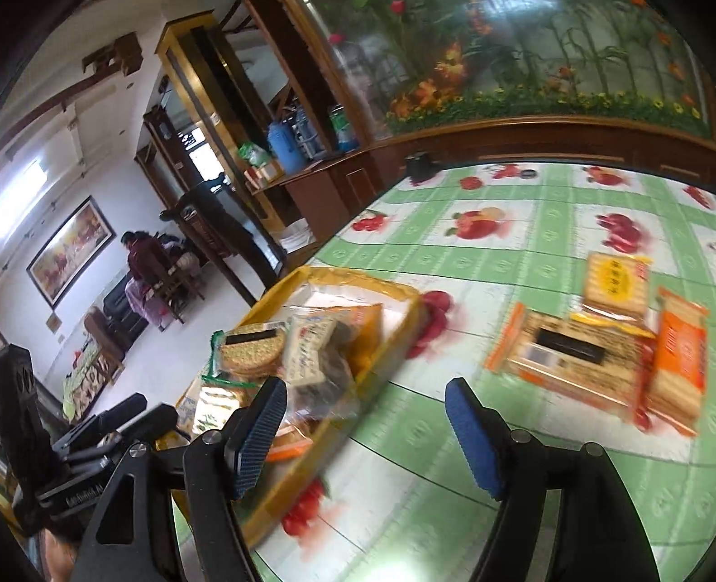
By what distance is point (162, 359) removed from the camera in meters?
2.288

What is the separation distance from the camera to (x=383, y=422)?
0.650ft

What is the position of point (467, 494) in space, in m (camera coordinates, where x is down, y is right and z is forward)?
(0.126, 0.068, 0.130)

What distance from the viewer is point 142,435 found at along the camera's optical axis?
10.8 cm

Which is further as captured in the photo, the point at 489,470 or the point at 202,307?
the point at 202,307

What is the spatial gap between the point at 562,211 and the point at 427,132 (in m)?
0.996

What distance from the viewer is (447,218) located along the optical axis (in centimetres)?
38.9

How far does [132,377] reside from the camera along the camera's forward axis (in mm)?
2356

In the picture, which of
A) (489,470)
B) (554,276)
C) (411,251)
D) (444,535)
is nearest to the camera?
(489,470)

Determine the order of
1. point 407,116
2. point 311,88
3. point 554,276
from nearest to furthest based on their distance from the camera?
point 554,276
point 407,116
point 311,88

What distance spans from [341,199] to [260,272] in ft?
2.186

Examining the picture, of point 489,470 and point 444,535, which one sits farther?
point 444,535

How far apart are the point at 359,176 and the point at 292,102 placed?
0.818m

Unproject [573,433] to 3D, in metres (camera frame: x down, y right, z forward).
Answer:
(0.091, 0.141, 0.123)

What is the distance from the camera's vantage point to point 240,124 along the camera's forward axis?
5.592ft

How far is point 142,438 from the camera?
106mm

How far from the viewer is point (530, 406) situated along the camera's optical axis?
154mm

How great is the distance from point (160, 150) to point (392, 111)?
3.223 meters

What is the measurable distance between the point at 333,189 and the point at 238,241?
0.661 metres

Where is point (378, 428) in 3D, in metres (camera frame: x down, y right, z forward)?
(0.105, 0.015, 0.196)

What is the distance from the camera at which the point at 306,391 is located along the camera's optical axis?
0.614 ft

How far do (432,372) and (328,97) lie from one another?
5.363ft

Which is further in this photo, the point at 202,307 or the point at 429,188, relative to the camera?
the point at 202,307
